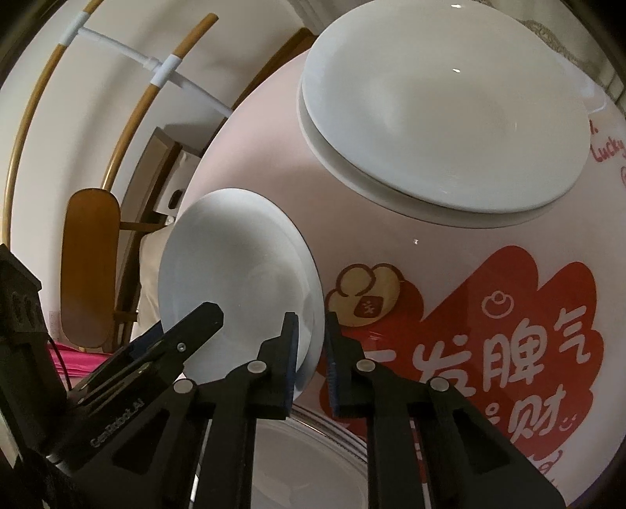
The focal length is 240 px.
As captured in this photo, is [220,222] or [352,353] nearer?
[352,353]

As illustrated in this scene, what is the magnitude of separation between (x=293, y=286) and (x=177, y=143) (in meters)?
0.93

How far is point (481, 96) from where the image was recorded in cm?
10.1

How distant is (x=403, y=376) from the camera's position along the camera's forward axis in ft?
0.41

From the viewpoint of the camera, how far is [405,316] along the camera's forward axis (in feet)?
0.42

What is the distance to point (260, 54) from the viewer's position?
1004mm

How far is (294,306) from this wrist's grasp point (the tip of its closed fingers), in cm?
2.0

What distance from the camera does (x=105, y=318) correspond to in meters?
0.52

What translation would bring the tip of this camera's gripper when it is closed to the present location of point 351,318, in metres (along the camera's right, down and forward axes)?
(0.025, -0.001, 0.012)

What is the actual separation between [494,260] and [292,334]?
11.4 centimetres

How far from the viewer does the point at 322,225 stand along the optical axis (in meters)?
0.15

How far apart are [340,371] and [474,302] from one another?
0.09m

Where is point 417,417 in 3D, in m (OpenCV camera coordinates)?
(0.037, 0.054, 0.063)

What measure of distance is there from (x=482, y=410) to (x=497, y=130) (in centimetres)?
17.1

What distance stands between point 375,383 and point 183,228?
13.5 cm

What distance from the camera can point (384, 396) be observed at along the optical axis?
0.06 m

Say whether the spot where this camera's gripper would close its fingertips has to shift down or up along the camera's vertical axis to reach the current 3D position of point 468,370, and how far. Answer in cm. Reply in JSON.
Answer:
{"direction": "down", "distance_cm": 2.7}

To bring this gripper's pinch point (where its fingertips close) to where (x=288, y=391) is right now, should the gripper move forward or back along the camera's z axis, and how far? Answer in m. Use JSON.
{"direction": "back", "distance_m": 0.057}

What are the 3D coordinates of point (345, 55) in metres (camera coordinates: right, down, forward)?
(0.020, -0.110, 0.095)

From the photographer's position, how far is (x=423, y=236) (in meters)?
0.12

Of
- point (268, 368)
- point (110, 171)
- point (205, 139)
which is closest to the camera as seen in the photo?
point (268, 368)

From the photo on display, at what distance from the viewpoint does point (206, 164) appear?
0.21m

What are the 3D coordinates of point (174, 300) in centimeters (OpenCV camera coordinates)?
(-9.5, 2.9, 15.2)

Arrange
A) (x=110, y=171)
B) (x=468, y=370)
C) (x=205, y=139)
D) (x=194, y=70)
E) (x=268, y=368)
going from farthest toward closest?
(x=205, y=139)
(x=194, y=70)
(x=110, y=171)
(x=468, y=370)
(x=268, y=368)

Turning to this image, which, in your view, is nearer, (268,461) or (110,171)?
(268,461)

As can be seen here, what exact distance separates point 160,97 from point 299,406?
1.31 m
